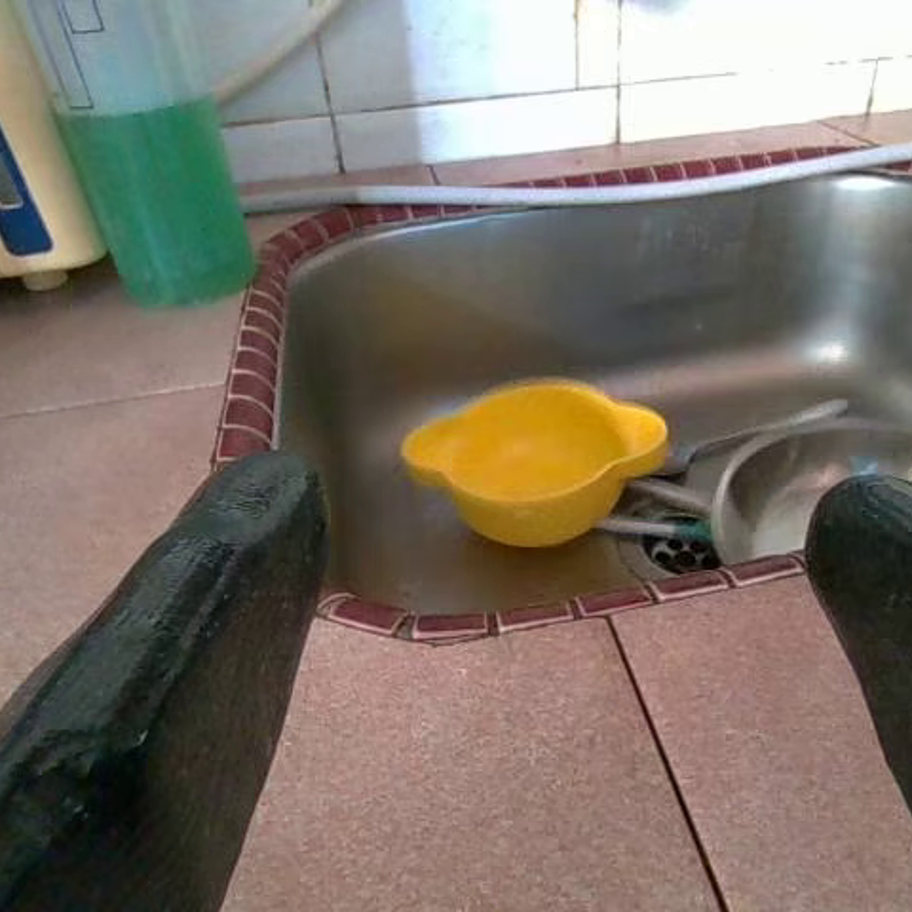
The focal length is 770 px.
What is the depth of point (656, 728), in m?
0.159
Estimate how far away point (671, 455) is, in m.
0.487
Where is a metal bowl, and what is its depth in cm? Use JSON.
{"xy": [776, 479], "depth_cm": 45.9}
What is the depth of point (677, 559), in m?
0.425
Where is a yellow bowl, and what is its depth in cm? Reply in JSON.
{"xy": [536, 460], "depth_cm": 44.1}
